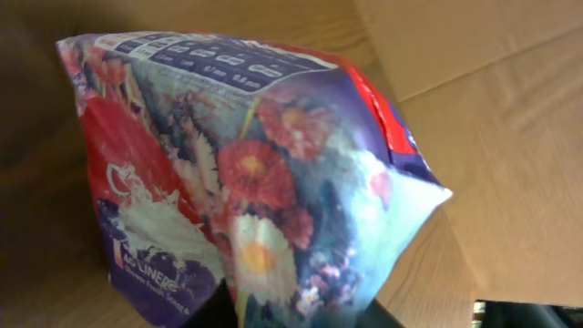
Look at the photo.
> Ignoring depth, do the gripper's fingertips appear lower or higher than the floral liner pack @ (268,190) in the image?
lower
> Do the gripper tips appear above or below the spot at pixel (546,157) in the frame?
below
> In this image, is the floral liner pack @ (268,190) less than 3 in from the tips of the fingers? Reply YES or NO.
YES
